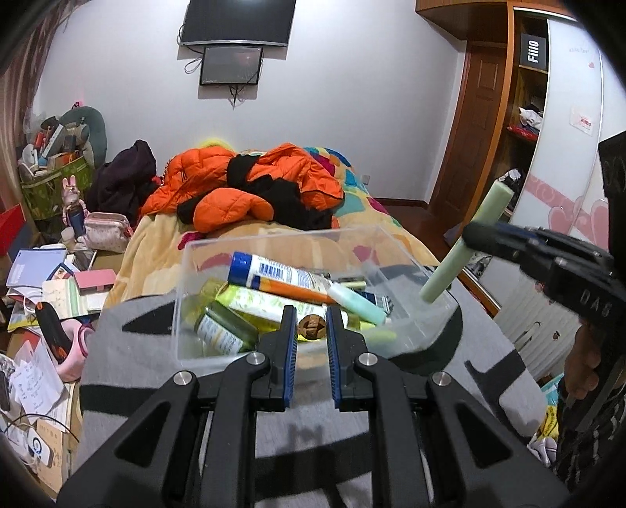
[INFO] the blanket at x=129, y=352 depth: 0.188 m
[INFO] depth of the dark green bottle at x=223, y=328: 0.191 m
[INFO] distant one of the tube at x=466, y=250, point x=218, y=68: Point x=218, y=68
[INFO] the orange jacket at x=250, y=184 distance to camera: 0.625 m
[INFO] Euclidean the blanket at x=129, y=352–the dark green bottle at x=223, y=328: 0.130 m
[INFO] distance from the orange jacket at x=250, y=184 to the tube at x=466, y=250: 0.593 m
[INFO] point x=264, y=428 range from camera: 0.163 m
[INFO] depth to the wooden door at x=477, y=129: 1.597 m
